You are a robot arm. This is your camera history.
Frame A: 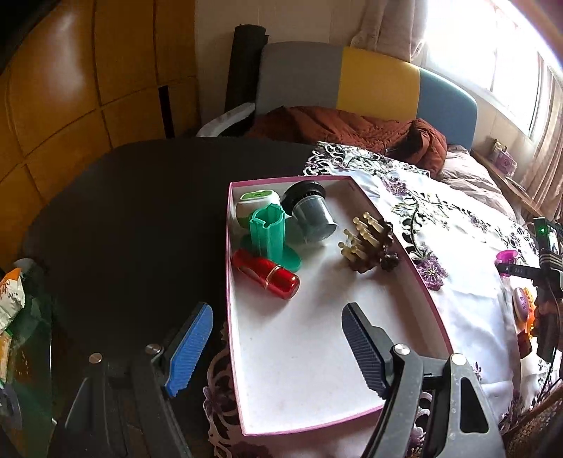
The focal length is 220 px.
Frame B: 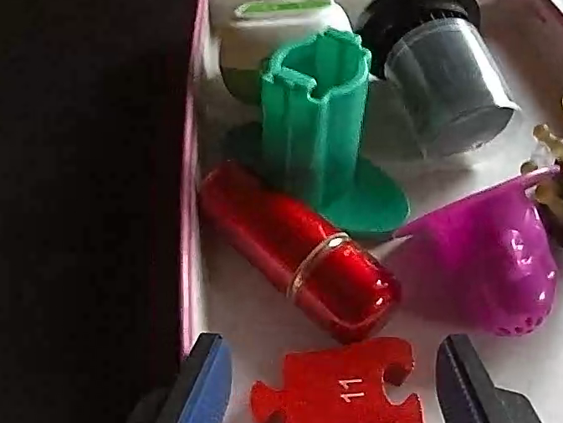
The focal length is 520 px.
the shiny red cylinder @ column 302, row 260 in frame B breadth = 1.0 inches
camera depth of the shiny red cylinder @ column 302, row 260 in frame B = 5.9 inches
